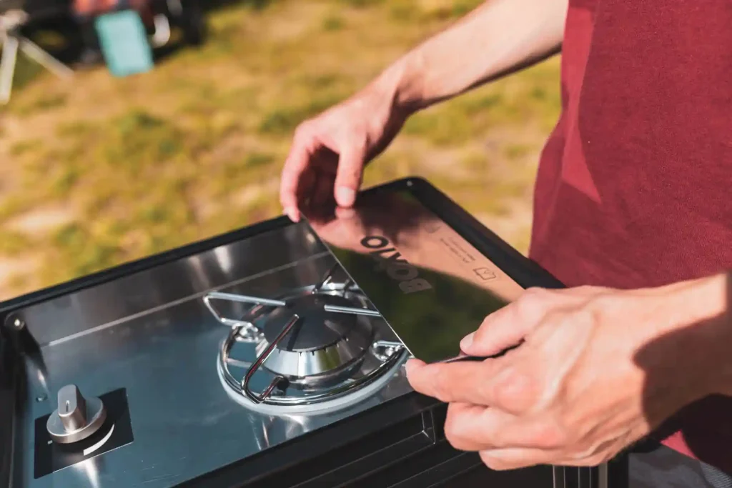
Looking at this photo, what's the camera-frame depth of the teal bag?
387.7 centimeters

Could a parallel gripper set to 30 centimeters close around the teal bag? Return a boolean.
true

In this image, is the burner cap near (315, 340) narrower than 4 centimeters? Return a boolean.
false

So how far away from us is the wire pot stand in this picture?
99.4 centimeters

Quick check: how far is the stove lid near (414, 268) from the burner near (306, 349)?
14.0 centimeters

